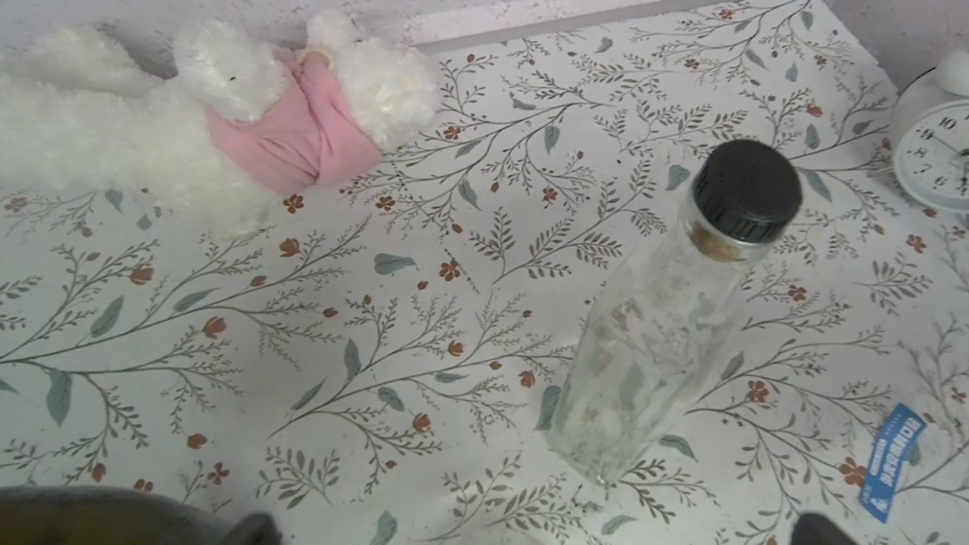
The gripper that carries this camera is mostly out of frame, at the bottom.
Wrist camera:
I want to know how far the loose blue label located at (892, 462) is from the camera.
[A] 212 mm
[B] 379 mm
[B]
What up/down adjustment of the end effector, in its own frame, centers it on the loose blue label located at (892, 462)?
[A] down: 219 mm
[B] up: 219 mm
[A]
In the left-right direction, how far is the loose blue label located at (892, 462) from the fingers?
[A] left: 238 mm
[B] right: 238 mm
[B]
